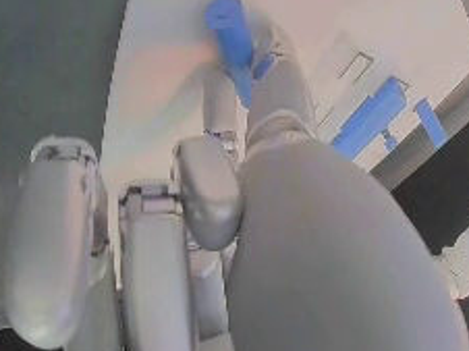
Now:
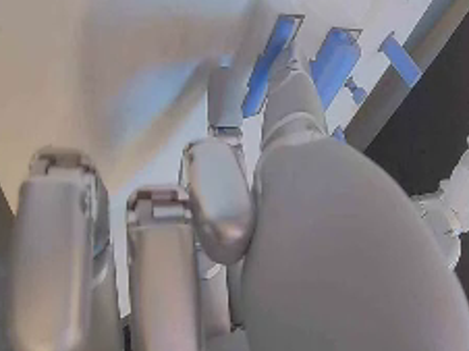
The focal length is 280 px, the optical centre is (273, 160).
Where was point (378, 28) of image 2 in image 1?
[417, 90]
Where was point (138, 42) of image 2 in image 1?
[262, 33]
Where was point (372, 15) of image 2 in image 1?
[415, 76]
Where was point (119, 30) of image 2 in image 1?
[255, 18]
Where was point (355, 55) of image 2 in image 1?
[401, 106]
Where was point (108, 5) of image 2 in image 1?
out of view
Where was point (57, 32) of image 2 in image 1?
out of view
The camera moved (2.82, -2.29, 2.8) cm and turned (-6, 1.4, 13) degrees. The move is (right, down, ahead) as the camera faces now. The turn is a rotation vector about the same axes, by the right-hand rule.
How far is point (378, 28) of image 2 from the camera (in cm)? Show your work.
Same point in image 1: (417, 90)
Lens distortion: too large to triangulate
Depth ≈ 21.9 cm
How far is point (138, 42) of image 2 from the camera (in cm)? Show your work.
Same point in image 1: (262, 33)
Lens distortion: too large to triangulate
Depth ≈ 8.9 cm
